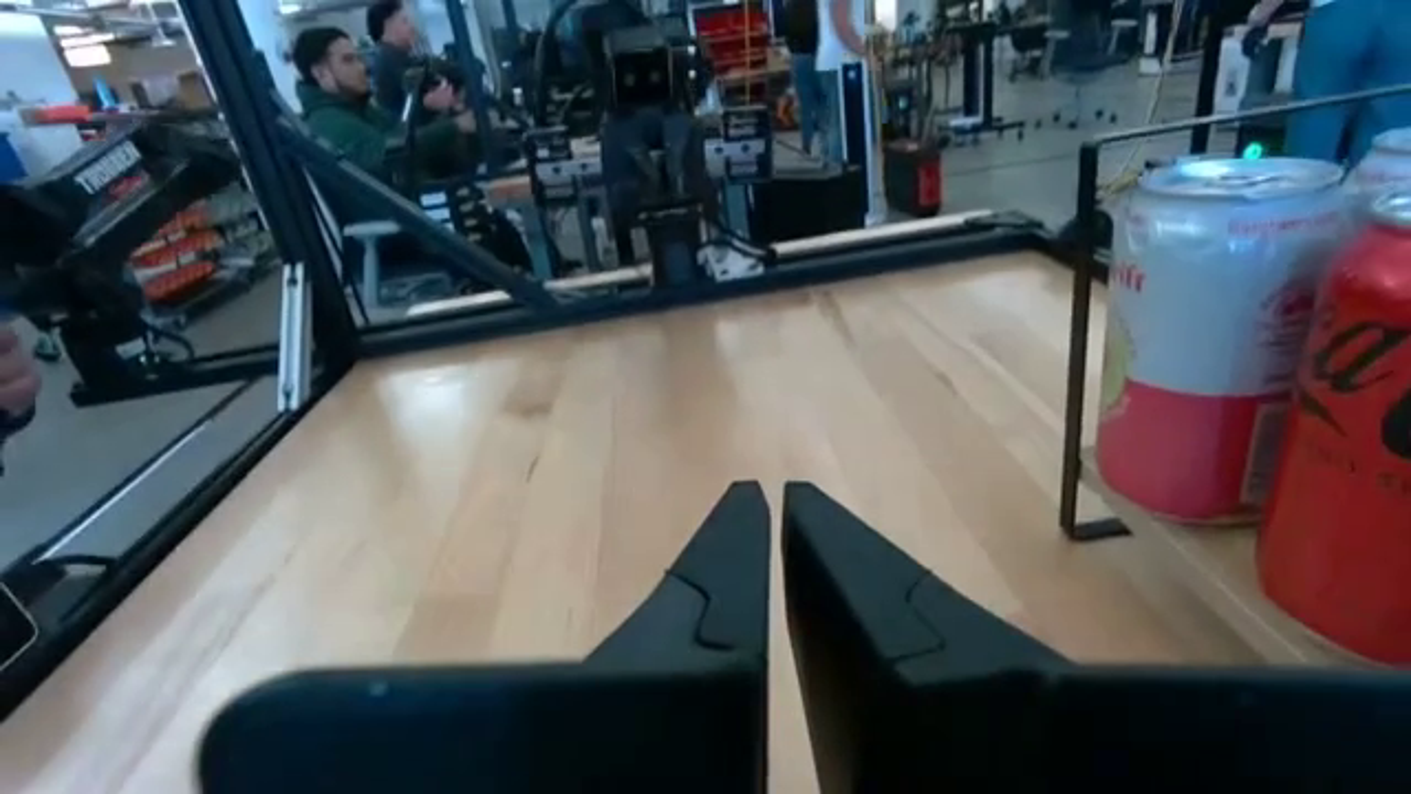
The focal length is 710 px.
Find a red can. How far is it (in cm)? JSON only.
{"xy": [1334, 532], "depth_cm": 19.1}
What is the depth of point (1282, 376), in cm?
22.4
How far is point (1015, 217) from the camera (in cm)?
78.3
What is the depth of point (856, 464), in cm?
41.8
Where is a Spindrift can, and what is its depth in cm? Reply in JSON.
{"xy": [1231, 223], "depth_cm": 21.6}
